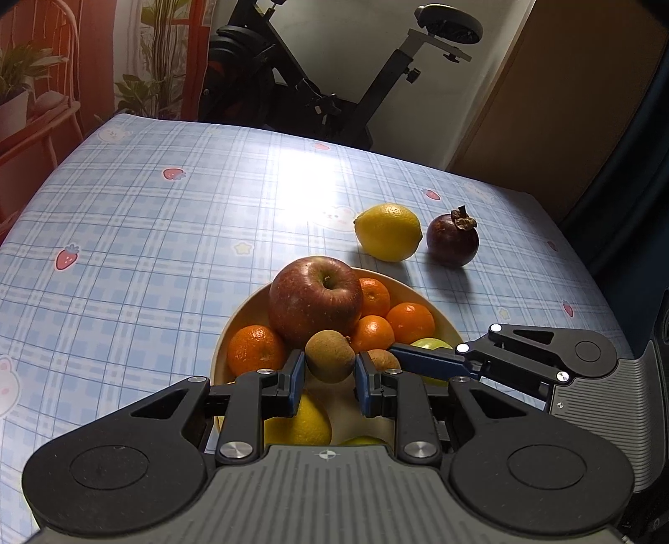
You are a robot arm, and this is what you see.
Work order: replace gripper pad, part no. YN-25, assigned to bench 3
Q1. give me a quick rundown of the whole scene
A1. A black and grey gripper is reaching over a plate of mixed fruit on a table with a blue plaid cloth, with a second gripper coming in from the right. A lemon and a dark purple fruit sit on the cloth beyond the plate. An exercise bike and some plants are in the background.

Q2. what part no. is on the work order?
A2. YN-25

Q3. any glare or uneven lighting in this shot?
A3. Yes, there's a bright glare patch on the far part of the tablecloth, while the right side of the room is dark.

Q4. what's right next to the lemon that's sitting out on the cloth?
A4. A dark purple round fruit with a dried stem cap, which looks like a mangosteen.

Q5. In this picture, how far from the camera is the bowl seen at (232, 328)? Measure in millimetres.
A5. approximately 193 mm

Q6. Who's farther from the camera here, point (256, 186) or point (202, 282)?
A6. point (256, 186)

Q7. point (318, 25) vs the point seen at (330, 356), which is further away
A7. point (318, 25)

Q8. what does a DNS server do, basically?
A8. Translates domain names into IP addresses

Q9. What depth does the camera see the point seen at (316, 301) at? Measure in millimetres.
A9. approximately 183 mm

